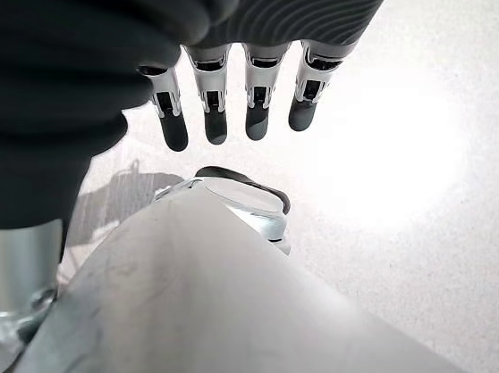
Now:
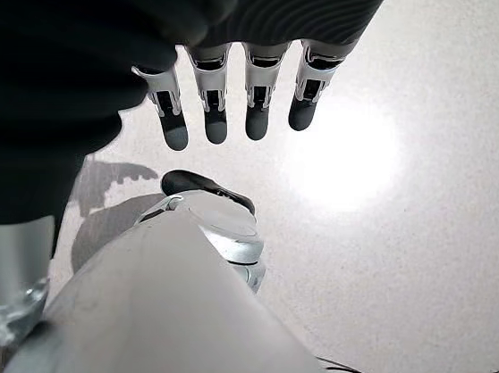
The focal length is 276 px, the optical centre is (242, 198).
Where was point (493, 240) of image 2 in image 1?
out of view
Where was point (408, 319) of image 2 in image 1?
[470, 324]
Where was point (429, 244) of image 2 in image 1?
[493, 238]
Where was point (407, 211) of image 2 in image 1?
[464, 202]
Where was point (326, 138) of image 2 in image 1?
[367, 126]
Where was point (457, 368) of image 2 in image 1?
out of view
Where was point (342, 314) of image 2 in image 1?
[392, 317]
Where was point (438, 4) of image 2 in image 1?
out of view
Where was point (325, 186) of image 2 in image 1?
[368, 178]
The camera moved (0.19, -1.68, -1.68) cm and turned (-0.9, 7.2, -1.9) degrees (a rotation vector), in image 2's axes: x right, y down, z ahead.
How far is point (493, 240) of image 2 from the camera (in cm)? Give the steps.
In image 1: out of view, so can't triangulate
Depth by eye ~ 65.5 cm
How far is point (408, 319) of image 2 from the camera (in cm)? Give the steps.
In image 1: (470, 324)
Lens distortion: small
With the camera's turn undone = (470, 324) rotated by (0.9, -7.2, 1.9) degrees = (412, 314)
Shift in y = 314 - 319 = -5 px, too small to triangulate
Depth by eye ~ 66.2 cm
